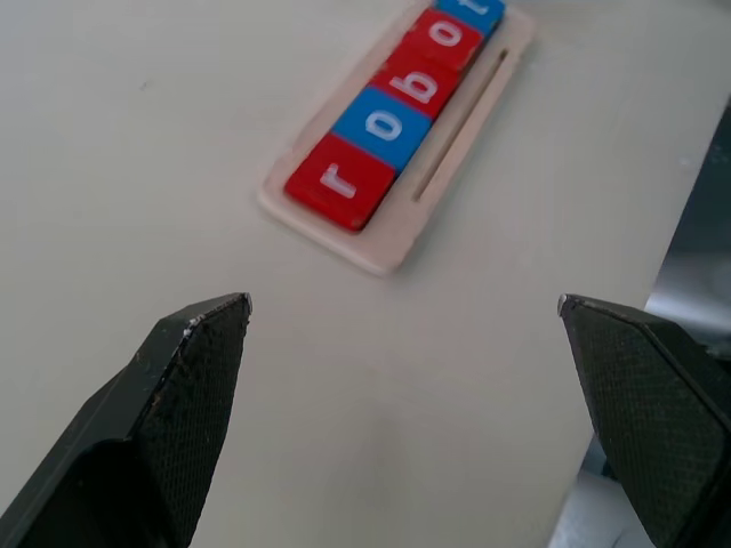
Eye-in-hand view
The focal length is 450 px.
* **depth excess of pixel (295, 194) over pixel (335, 523):** 37 millimeters.
* **distance from pixel (390, 151) to pixel (295, 194):** 41 millimeters.
* **pixel (669, 410) vs pixel (390, 151) nearer:** Pixel (669, 410).
